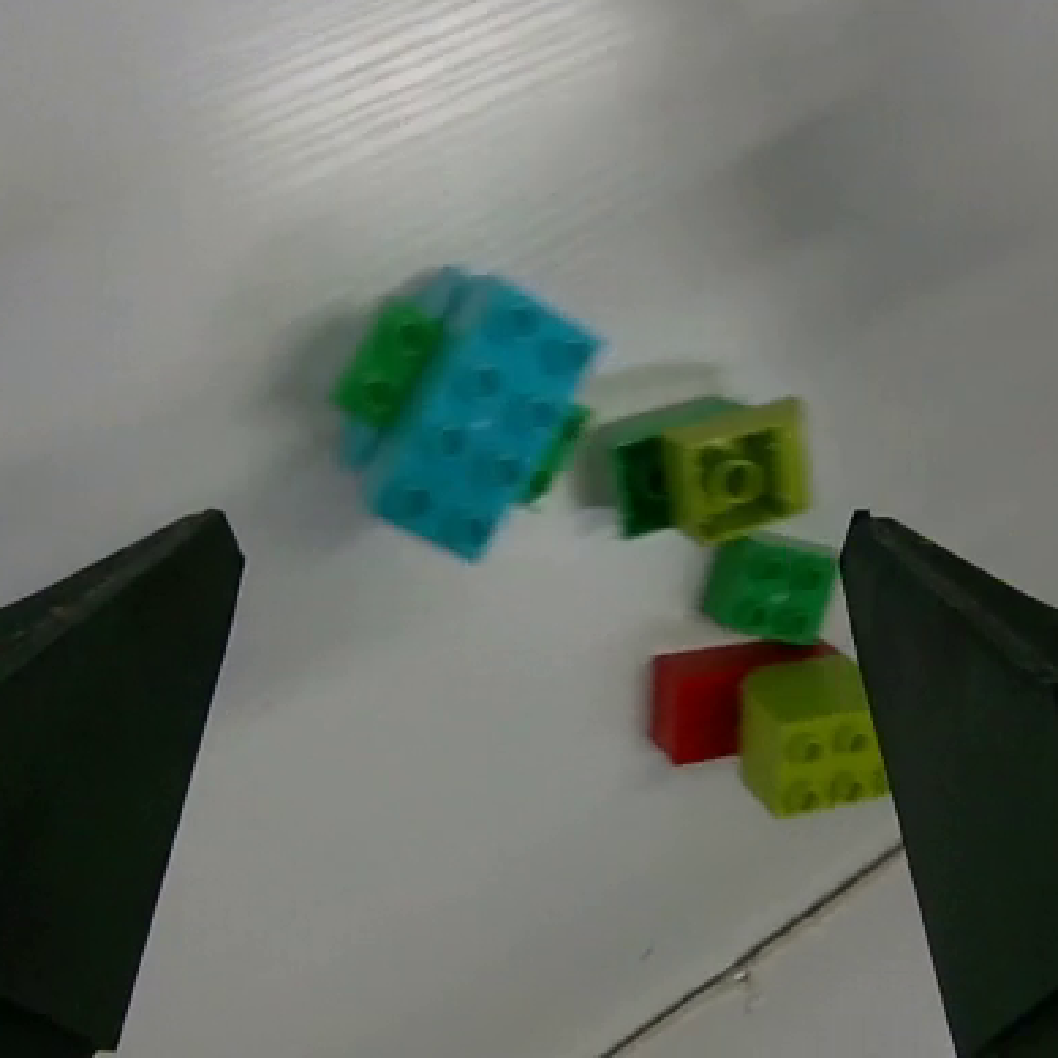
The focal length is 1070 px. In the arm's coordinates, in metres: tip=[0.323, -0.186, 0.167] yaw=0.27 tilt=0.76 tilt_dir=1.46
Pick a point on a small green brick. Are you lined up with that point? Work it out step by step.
Small green brick: pixel (771, 583)
Spot straight below the gripper: (392, 403)
Gap right in the picture ≈ 0.127 m
Gap up in the picture ≈ -0.074 m
Picture right, in the arm's axes = (cos(yaw), sin(yaw)) = (cos(0.27), sin(0.27)) = (0.964, 0.267)
Picture up, in the arm's axes = (-sin(yaw), cos(yaw)) = (-0.267, 0.964)
Move = gap right * picture right + gap up * picture up = 0.127 * (0.964, 0.267) + (-0.074) * (-0.267, 0.964) = (0.142, -0.037) m
New position = tip + move = (0.323, -0.186) + (0.142, -0.037) = (0.465, -0.223) m
Length of the move = sqrt(0.142^2 + (-0.037)^2) = 0.147 m
Lined up (within 0.02 m)? 0.147 >= 0.02, so no
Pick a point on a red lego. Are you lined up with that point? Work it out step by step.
Red lego: pixel (697, 684)
Spot straight below the gripper: (392, 403)
Gap right in the picture ≈ 0.102 m
Gap up in the picture ≈ -0.106 m
Picture right, in the arm's axes = (cos(yaw), sin(yaw)) = (cos(0.27), sin(0.27)) = (0.964, 0.267)
Picture up, in the arm's axes = (-sin(yaw), cos(yaw)) = (-0.267, 0.964)
Move = gap right * picture right + gap up * picture up = 0.102 * (0.964, 0.267) + (-0.106) * (-0.267, 0.964) = (0.127, -0.075) m
New position = tip + move = (0.323, -0.186) + (0.127, -0.075) = (0.450, -0.261) m
Length of the move = sqrt(0.127^2 + (-0.075)^2) = 0.147 m
Lined up (within 0.02 m)? 0.147 >= 0.02, so no
